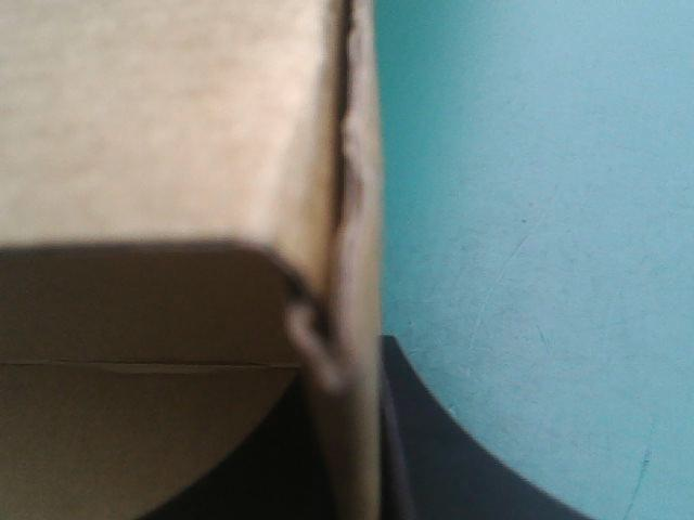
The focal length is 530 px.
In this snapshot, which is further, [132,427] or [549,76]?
[549,76]

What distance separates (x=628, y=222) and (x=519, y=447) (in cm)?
11.0

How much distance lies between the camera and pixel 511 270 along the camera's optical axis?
0.778 feet

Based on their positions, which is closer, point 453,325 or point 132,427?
point 132,427

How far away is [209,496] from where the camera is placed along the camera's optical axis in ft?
0.209

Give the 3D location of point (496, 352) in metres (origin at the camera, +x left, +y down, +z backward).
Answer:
(-0.061, 0.048, -0.220)

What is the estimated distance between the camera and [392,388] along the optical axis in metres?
0.095

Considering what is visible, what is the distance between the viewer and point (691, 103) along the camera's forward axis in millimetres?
262

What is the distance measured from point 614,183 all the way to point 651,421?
0.349 feet

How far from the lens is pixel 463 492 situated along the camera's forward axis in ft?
0.211

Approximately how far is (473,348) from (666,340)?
7.3 centimetres

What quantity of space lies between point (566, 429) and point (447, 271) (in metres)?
0.079

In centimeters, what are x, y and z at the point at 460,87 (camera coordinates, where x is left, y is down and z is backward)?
(-6.4, -8.2, -29.9)

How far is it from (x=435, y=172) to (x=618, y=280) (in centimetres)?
9.7

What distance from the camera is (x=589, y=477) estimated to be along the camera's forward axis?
19.1 cm

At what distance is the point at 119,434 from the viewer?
191 millimetres

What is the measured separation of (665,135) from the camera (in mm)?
256

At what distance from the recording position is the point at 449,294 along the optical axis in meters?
0.237

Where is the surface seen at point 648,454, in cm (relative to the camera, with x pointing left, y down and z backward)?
(-10.7, 7.8, -19.1)

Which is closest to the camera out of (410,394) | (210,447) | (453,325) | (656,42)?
(410,394)

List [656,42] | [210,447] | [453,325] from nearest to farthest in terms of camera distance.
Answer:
1. [210,447]
2. [453,325]
3. [656,42]

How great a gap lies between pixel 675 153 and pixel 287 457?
9.75 inches
